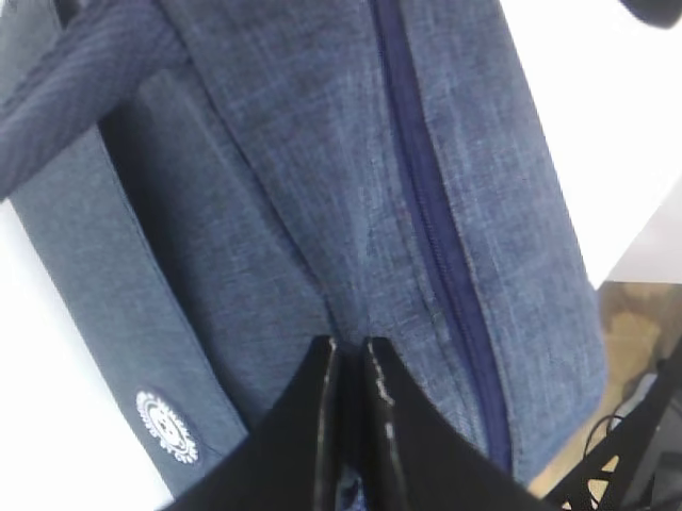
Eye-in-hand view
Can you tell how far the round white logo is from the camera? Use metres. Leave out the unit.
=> 0.188
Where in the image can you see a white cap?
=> white cap not visible
